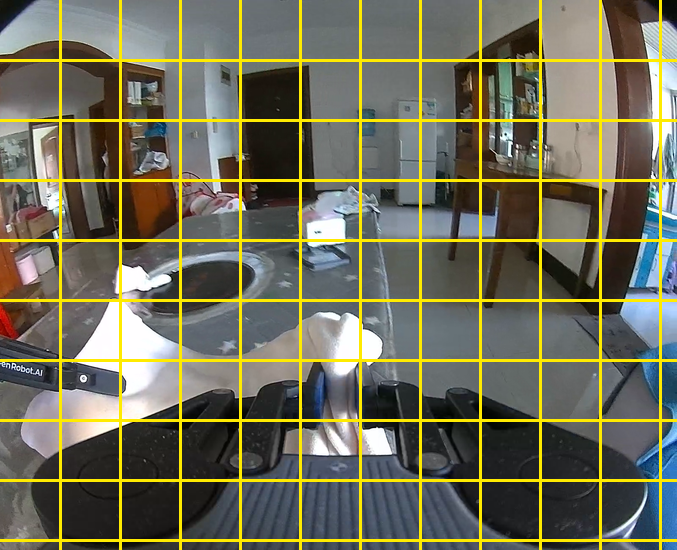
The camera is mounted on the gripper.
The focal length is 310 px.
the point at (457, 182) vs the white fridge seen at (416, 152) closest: point at (457, 182)
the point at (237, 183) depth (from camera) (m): 3.83
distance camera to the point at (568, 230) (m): 1.74
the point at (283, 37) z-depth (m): 3.29
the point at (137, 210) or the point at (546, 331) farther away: point at (137, 210)
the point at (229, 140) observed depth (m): 3.76
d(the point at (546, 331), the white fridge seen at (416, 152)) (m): 2.93
